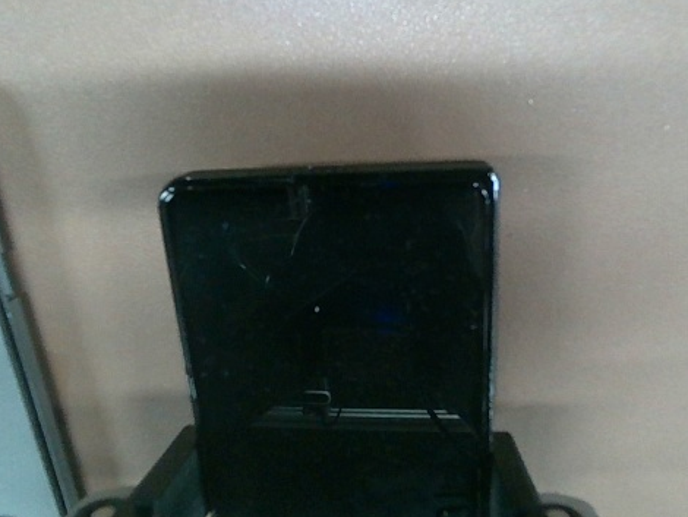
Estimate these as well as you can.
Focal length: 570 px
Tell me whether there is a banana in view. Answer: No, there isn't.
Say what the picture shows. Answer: A glossy black, phone-like rectangular object with rounded corners sits between dark gripper jaws in front of a plain beige-brown surface, with part of a grey object at the left edge.
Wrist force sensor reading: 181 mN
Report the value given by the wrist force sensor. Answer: 181 mN
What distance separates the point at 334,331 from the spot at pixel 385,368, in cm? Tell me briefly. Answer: About 1.4 cm apart.
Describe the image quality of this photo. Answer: The photo is somewhat grainy and soft, with dim, uneven lighting.
